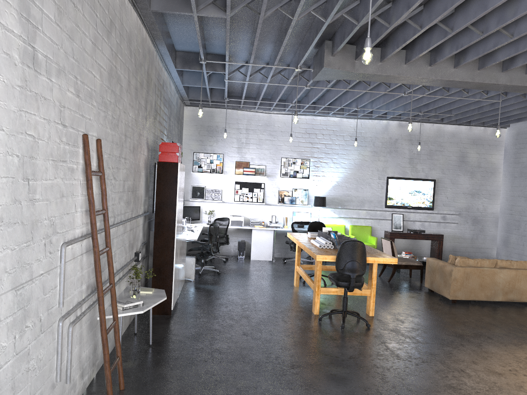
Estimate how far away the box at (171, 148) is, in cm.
612.5
